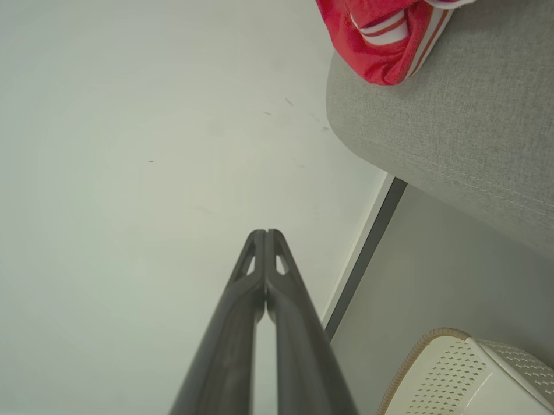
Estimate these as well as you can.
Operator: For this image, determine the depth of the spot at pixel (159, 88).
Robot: 0.506 m
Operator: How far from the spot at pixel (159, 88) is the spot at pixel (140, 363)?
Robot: 0.776 m
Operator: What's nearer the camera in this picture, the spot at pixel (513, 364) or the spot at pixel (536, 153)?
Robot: the spot at pixel (536, 153)
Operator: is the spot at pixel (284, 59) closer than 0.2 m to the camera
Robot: no
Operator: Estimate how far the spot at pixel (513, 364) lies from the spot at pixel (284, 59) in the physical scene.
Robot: 0.553 m
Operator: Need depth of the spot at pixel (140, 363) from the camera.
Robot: 0.826 m
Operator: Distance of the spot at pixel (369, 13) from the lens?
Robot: 0.179 m
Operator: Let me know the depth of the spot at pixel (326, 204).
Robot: 0.670 m
